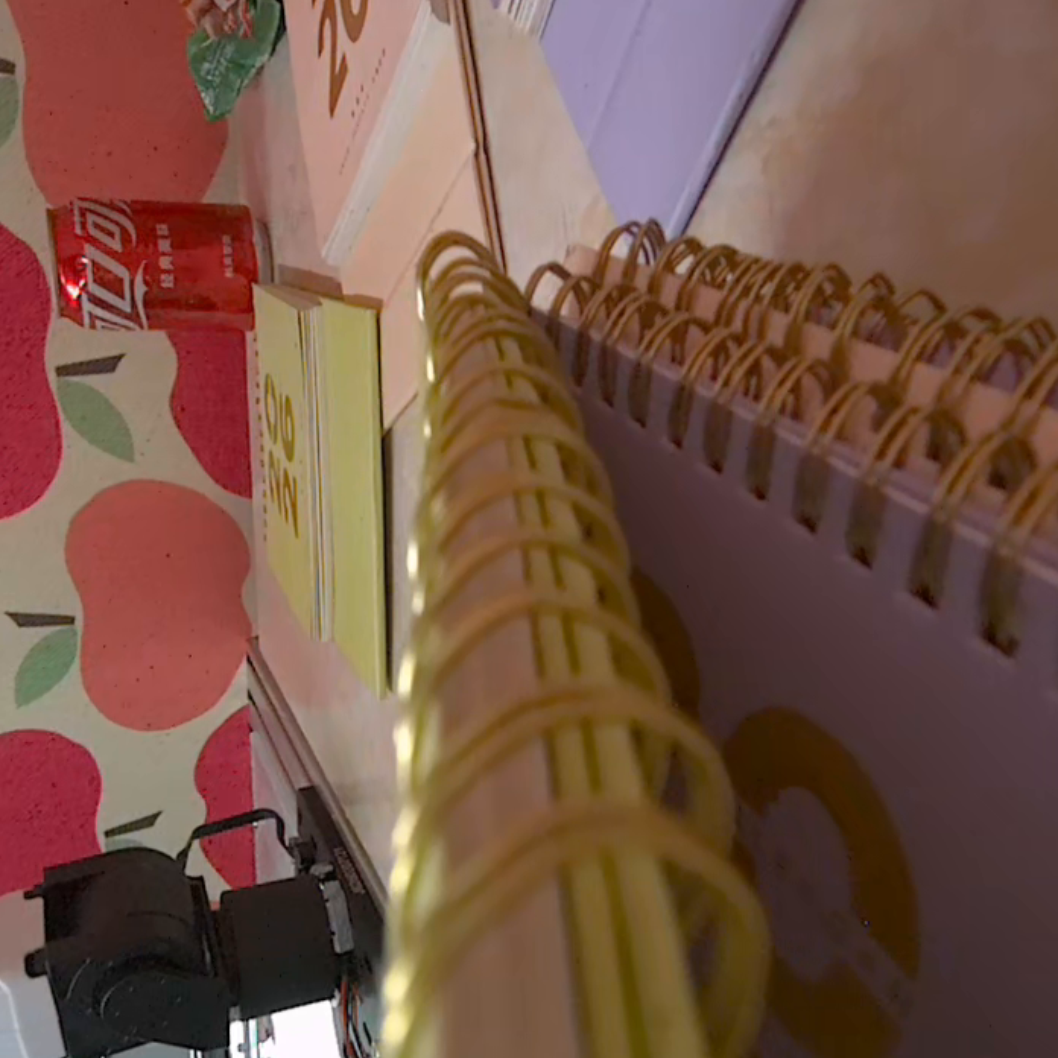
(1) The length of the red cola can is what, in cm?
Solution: ~10.9 centimetres.
